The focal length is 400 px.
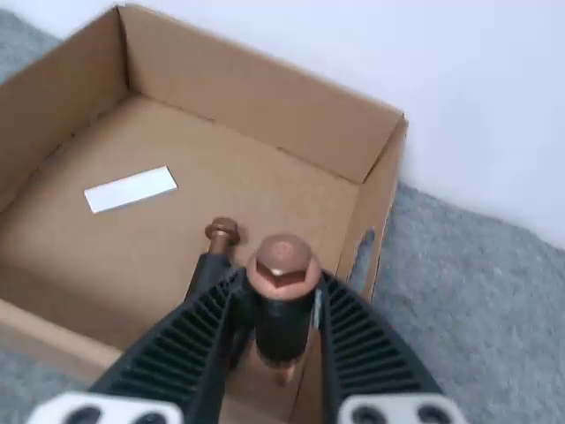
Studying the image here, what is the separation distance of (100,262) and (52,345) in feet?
0.278

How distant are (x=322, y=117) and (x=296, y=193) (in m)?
0.053

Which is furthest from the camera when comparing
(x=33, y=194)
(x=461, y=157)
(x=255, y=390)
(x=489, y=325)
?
(x=461, y=157)

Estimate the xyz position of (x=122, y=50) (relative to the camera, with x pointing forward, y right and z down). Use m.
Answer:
(0.262, -0.110, -0.106)

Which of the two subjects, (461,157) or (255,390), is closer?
(255,390)

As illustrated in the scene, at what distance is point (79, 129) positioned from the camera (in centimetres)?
25.3

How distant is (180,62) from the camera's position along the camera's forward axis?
10.10 inches

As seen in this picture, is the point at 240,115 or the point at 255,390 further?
the point at 240,115

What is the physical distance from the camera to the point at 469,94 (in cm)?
24.4

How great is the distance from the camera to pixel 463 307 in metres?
0.253

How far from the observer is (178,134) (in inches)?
10.81

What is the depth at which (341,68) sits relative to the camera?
10.15 inches

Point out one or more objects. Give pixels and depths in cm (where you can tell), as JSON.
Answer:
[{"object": "held bolt", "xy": [282, 261]}, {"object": "white label", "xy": [131, 189], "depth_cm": 24.0}, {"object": "held sleeve", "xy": [281, 329], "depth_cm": 11.9}, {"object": "cardboard box", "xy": [266, 88], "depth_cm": 25.1}]

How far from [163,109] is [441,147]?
0.648ft

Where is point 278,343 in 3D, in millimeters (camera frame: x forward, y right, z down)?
(125, -4, 41)

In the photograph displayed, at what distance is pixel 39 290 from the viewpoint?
19.6 centimetres

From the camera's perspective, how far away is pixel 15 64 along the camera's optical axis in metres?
0.281
